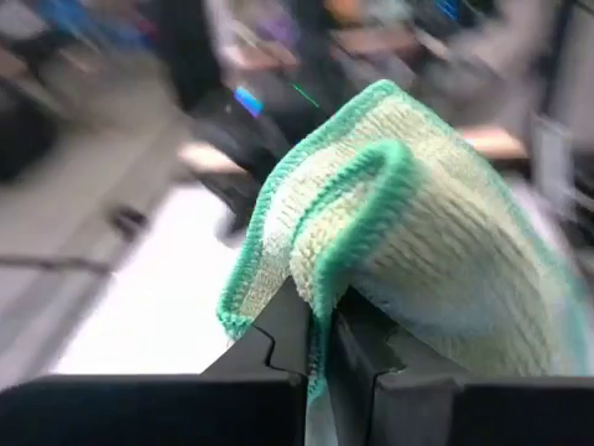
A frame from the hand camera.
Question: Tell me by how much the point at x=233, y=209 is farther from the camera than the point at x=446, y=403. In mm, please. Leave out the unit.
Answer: 497

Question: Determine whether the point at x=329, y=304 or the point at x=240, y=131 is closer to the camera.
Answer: point at x=329, y=304

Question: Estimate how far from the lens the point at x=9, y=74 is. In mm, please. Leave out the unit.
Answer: 3242

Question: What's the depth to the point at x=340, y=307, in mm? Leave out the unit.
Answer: 84

